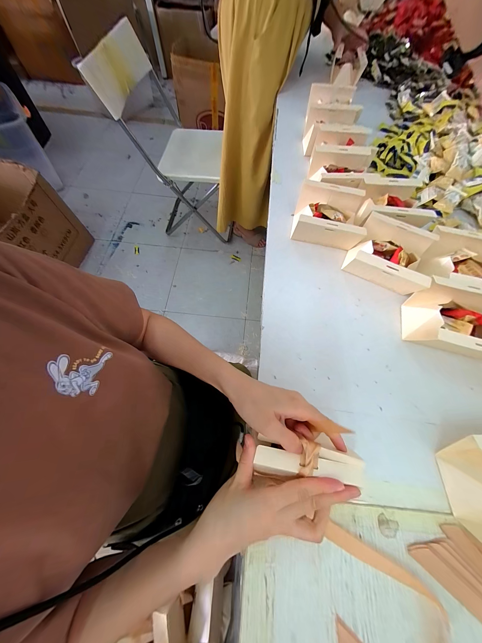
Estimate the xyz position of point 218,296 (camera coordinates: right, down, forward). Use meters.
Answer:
(-0.129, -0.140, 1.208)

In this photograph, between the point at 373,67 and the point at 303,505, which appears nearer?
the point at 303,505

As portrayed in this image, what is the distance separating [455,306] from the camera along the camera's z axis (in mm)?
370

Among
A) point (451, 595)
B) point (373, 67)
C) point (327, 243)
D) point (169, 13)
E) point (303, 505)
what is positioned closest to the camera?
point (303, 505)

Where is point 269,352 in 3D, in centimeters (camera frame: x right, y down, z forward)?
(4.9, 5.3, 36.7)

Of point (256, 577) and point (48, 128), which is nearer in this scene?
point (256, 577)

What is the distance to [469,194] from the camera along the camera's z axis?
1.643ft

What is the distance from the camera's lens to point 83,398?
0.228 m

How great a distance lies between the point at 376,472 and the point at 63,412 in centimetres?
39.6

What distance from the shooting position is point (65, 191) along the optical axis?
1378 mm

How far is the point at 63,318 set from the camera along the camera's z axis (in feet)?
0.733

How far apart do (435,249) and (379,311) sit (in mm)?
175

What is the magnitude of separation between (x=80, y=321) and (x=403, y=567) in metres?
0.480

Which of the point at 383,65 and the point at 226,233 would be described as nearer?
the point at 383,65

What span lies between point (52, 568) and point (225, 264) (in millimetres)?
1245

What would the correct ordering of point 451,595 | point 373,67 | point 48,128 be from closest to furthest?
point 451,595 < point 373,67 < point 48,128

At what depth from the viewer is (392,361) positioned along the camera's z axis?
0.367m

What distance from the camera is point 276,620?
0.242 metres

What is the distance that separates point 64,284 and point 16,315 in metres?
0.062

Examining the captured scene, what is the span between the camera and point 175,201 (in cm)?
139.2

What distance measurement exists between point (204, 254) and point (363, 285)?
1.066 metres

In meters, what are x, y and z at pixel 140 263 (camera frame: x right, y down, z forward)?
(-0.587, -0.341, 1.250)

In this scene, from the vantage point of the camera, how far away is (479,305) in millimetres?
372
